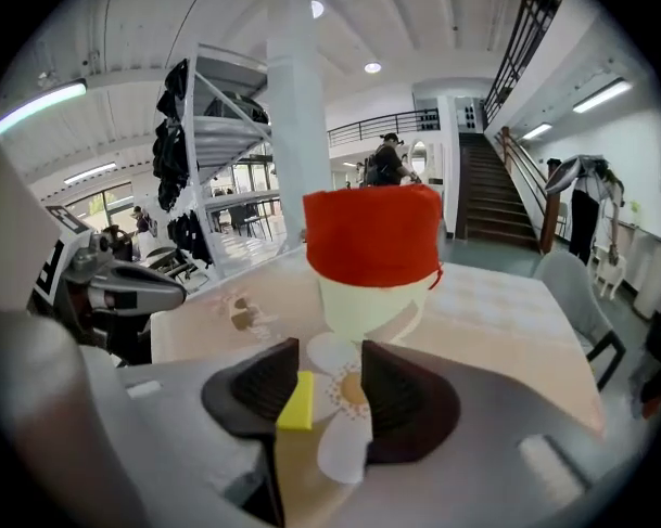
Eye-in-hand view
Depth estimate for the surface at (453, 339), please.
Roughly 0.187 meters

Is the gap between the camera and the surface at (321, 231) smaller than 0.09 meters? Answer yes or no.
No

